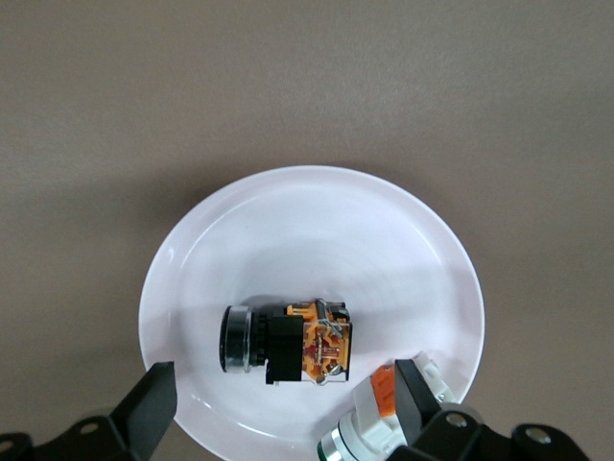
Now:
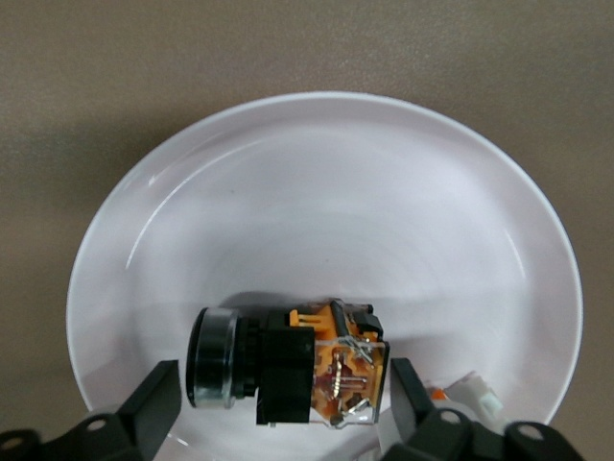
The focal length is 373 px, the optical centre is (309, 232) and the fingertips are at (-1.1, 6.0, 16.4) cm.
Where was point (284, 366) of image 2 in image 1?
[283, 341]
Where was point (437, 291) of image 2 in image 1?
[389, 290]
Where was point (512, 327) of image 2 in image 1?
[443, 315]
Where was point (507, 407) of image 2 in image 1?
[443, 373]
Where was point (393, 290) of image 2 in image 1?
[359, 290]
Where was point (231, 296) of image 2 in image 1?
[247, 298]
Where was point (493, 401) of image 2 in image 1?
[433, 369]
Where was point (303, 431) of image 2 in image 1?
[298, 388]
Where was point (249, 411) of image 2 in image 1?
[261, 374]
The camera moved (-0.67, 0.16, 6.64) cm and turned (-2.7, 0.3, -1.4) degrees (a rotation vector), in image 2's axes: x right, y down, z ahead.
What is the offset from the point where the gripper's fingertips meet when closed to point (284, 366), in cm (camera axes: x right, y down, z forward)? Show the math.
Match in image 1: (283, 341)
Lens distortion: small
Corrected for the turn = (283, 341) rotated by (2.7, -0.3, 1.4) degrees = (279, 322)
Shift in y = 322 - 366 = -44 px
Pixels from centre = 322 - 232 = 90 px
Depth = (focal length × move down - pixels from centre × move ahead) / shift = (373 × 0.16 - 90 × 6.64) / (-44) = (59.68 - 597.6) / (-44) = -537.92 / (-44) = 12.2 cm
Right of the camera = (x - centre x) × depth / focal length = (284 - 309) × 12.2 / 373 = -0.8 cm
Down from the camera = (y - centre y) × depth / focal length = (366 - 232) × 12.2 / 373 = 4.4 cm
From the fingertips = (right, down, depth) - fingertips = (-0.8, 4.4, 12.2) - (-1.1, 6.0, 16.4) = (0.3, -1.6, -4.2) cm
Is that point where the fingertips would close? no
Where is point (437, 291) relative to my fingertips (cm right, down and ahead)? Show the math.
Match in image 1: (389, 290)
Lens distortion: small
Corrected for the turn = (389, 290) rotated by (2.7, -0.3, 1.4) degrees = (385, 274)
Shift in x = 385 - 437 = -52 px
Pixels from centre = 385 - 309 = 76 px
Depth = (focal length × move right - pixels from centre × move ahead) / shift = (373 × (-0.67) - 76 × 6.64) / (-52) = (-249.91 - 504.64) / (-52) = -754.55 / (-52) = 14.5 cm
Right of the camera = (x - centre x) × depth / focal length = (437 - 309) × 14.5 / 373 = 5.0 cm
Down from the camera = (y - centre y) × depth / focal length = (291 - 232) × 14.5 / 373 = 2.3 cm
From the fingertips = (right, down, depth) - fingertips = (5.0, 2.3, 14.5) - (-1.1, 6.0, 16.4) = (6.1, -3.7, -1.9) cm
Is that point where the fingertips would close? no
